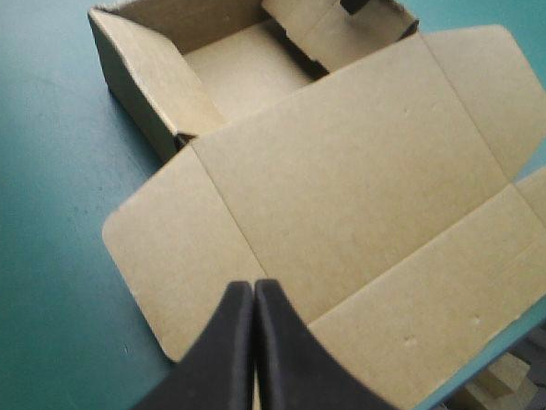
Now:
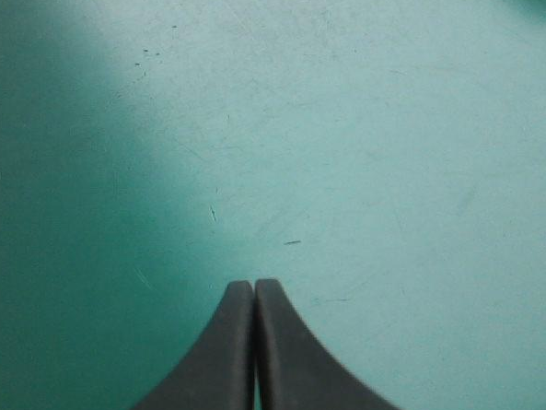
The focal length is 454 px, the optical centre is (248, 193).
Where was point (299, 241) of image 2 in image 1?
hidden
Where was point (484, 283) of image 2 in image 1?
hidden
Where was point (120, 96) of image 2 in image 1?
[52, 247]
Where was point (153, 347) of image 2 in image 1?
out of view
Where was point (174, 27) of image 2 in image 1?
[97, 187]
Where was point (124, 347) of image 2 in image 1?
out of view
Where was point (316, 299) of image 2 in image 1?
out of view
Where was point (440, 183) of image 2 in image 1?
hidden
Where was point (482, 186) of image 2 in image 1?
hidden
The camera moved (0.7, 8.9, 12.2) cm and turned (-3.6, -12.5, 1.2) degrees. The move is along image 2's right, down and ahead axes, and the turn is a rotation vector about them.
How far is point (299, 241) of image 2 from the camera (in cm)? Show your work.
In image 1: hidden, so can't triangulate
Depth by eye ≈ 24.7 cm
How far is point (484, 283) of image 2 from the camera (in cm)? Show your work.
In image 1: hidden, so can't triangulate
Depth by eye ≈ 22.5 cm
